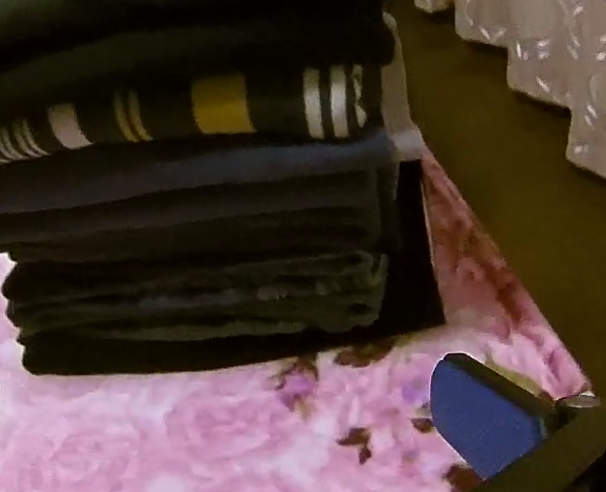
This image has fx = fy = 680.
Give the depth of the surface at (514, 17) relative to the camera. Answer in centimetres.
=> 135.5
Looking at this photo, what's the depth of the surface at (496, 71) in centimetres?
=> 154.1
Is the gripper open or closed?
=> Can't tell; only one finger shows
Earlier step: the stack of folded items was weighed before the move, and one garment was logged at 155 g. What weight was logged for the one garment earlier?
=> 155 g
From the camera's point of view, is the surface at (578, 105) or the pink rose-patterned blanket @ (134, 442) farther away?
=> surface at (578, 105)
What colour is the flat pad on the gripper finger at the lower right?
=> The pad is blue.
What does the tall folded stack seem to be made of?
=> Fabric, likely folded clothes
